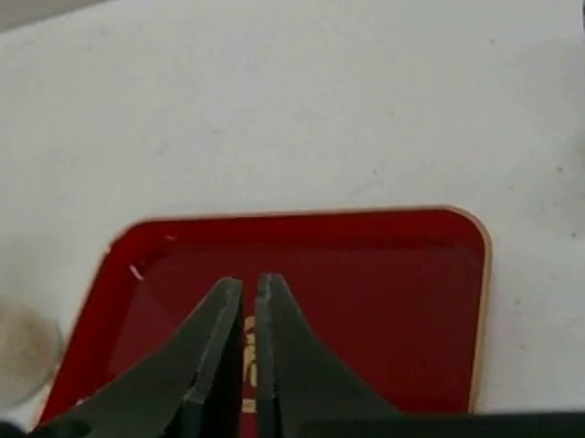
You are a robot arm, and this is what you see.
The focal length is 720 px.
- closer one? pixel 55,6 / pixel 562,348
- Pixel 562,348.
- is pixel 345,111 closer than 20 cm to the camera
- Nope.
- how much further back is pixel 15,8 compared to pixel 167,319
Measure in cm.
- 35.4 cm.
- Pixel 167,319 from pixel 562,348, distance? Measure in cm.
- 21.6 cm.
